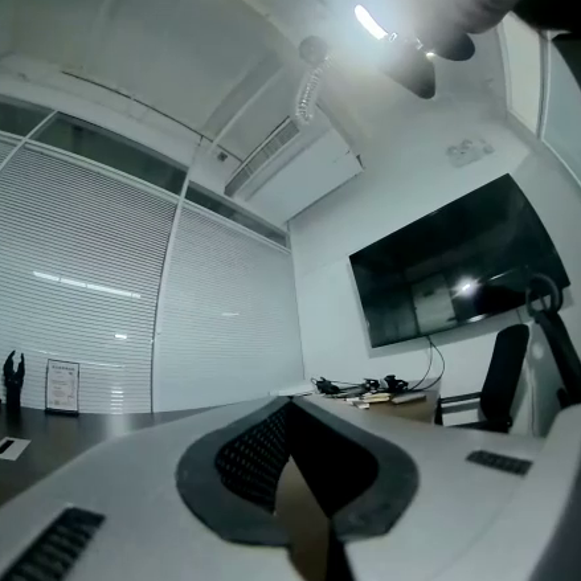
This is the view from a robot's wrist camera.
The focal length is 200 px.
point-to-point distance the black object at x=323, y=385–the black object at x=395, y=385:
47.7 cm
